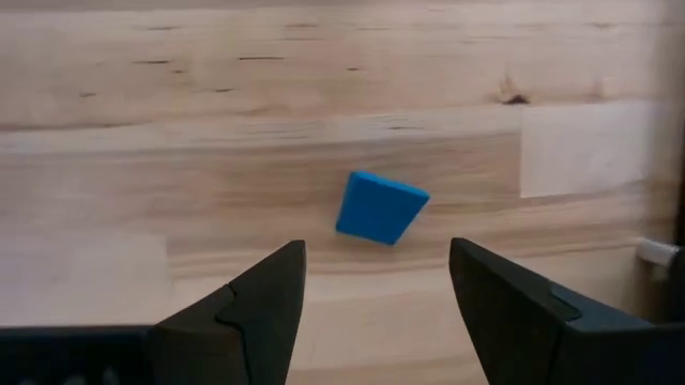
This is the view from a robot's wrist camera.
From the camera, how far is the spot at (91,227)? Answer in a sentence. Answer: Looking through the camera, the spot at (91,227) is about 15.3 centimetres away.
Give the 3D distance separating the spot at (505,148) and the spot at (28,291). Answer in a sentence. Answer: Measured point to point, the spot at (505,148) and the spot at (28,291) are 22.9 centimetres apart.
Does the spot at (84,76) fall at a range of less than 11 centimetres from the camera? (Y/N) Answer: N
